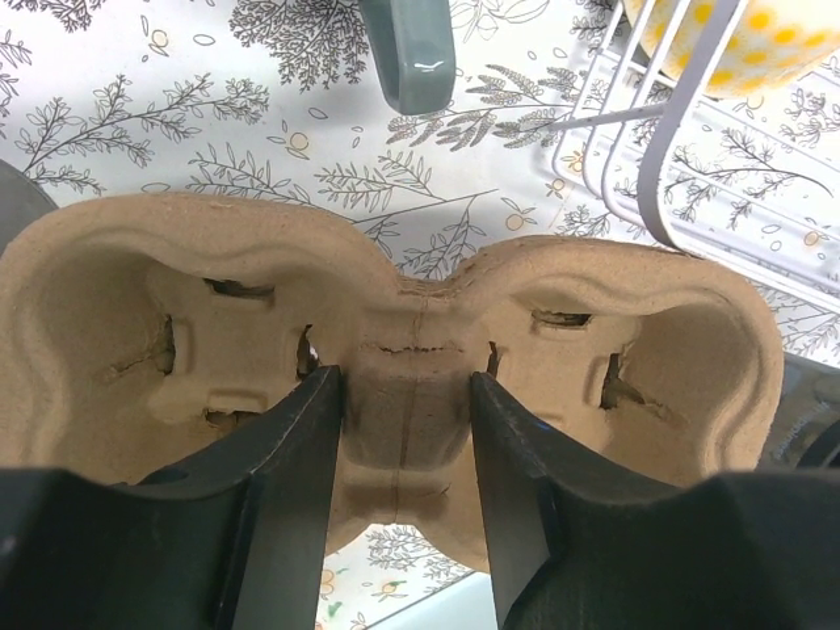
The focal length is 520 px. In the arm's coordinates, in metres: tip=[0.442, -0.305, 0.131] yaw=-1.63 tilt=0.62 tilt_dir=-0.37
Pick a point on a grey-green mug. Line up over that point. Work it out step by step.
Grey-green mug: at (410, 32)
Going straight down, the gripper lands at: (405, 381)
Gap right in the picture ≈ 0.002 m
Gap up in the picture ≈ 0.091 m
Picture right, in the arm's axes = (cos(yaw), sin(yaw)) = (cos(-1.63), sin(-1.63)) = (-0.059, -0.998)
Picture up, in the arm's axes = (-sin(yaw), cos(yaw)) = (0.998, -0.059)
Move = gap right * picture right + gap up * picture up = 0.002 * (-0.059, -0.998) + 0.091 * (0.998, -0.059) = (0.091, -0.007) m
Target = tip + move = (0.442, -0.305) + (0.091, -0.007) = (0.533, -0.312) m
Distance to move = sqrt(0.091^2 + (-0.007)^2) = 0.091 m
Lined up to begin with (within 0.02 m)? 0.091 >= 0.02, so no
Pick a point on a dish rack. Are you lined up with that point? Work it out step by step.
Dish rack: at (654, 163)
Going straight down, the gripper lands at: (405, 381)
Gap right in the picture ≈ 0.064 m
Gap up in the picture ≈ 0.061 m
Picture right, in the arm's axes = (cos(yaw), sin(yaw)) = (cos(-1.63), sin(-1.63)) = (-0.059, -0.998)
Picture up, in the arm's axes = (-sin(yaw), cos(yaw)) = (0.998, -0.059)
Move = gap right * picture right + gap up * picture up = 0.064 * (-0.059, -0.998) + 0.061 * (0.998, -0.059) = (0.057, -0.067) m
Target = tip + move = (0.442, -0.305) + (0.057, -0.067) = (0.499, -0.372) m
Distance to move = sqrt(0.057^2 + (-0.067)^2) = 0.088 m
Lined up (within 0.02 m)? 0.088 >= 0.02, so no
